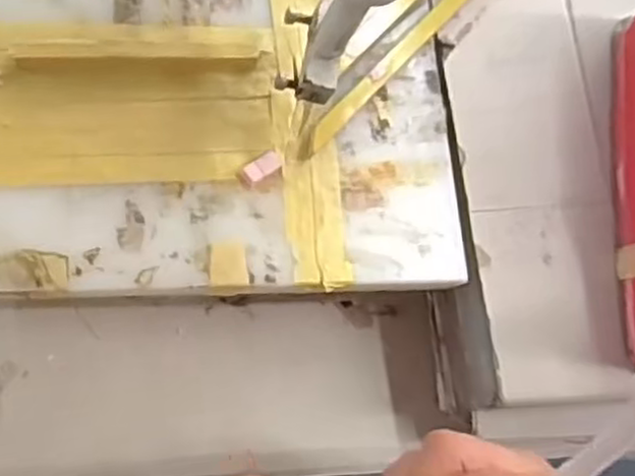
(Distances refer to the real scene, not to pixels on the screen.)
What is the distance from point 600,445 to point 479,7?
0.272m

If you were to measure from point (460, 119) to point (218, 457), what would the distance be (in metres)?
0.232

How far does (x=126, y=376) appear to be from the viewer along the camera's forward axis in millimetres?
395

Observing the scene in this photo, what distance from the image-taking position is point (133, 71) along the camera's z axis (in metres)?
0.378

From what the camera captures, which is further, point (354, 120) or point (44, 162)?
point (354, 120)

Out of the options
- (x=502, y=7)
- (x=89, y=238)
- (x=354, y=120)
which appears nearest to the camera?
(x=89, y=238)

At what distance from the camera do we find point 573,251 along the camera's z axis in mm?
424

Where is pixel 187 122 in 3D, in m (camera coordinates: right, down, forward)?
(-0.071, -0.062, 0.382)

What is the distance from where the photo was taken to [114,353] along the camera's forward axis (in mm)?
397

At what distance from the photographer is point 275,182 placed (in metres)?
0.390

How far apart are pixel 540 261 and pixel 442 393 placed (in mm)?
93

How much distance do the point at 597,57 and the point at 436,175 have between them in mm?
125

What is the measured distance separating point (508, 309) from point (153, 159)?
202 millimetres

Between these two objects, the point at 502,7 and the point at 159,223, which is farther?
the point at 502,7

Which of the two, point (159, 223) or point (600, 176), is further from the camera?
point (600, 176)

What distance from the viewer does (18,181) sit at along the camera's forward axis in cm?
35.0

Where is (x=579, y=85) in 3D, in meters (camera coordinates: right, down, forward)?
(0.142, -0.085, 0.460)

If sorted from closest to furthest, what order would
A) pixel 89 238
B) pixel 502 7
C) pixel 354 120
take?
pixel 89 238 → pixel 354 120 → pixel 502 7

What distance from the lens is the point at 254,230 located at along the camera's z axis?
38.0cm

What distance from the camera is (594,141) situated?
1.483 ft

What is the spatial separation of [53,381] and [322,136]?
202 mm

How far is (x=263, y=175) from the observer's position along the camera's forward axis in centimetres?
38.2

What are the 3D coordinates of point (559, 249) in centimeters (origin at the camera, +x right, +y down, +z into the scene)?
(12.3, 0.8, 42.3)
